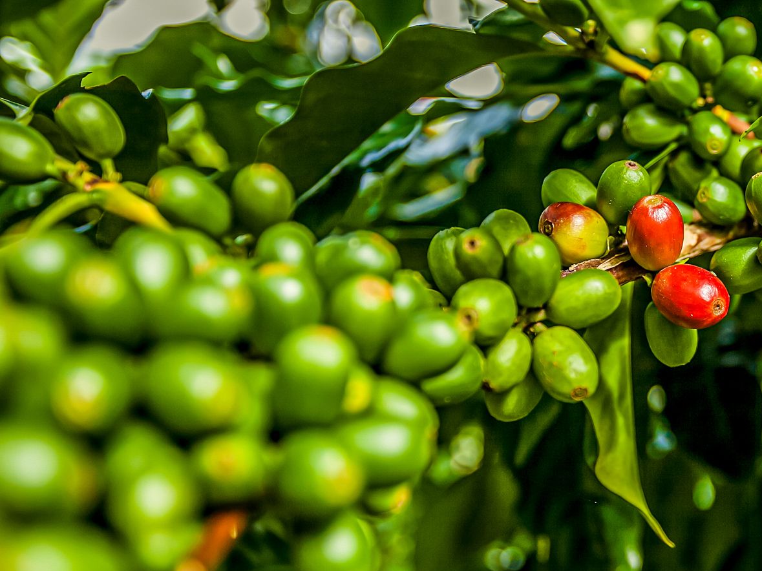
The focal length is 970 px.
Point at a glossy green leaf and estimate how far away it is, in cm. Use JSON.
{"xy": [373, 96], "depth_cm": 23.5}
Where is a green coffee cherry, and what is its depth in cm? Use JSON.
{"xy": [192, 387], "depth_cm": 13.1}
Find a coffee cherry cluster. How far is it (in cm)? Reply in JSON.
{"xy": [525, 305], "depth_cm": 19.2}
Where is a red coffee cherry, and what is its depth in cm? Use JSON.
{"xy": [690, 296], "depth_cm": 18.8}
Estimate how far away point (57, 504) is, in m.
0.12
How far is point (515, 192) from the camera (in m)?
0.29
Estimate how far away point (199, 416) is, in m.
0.13
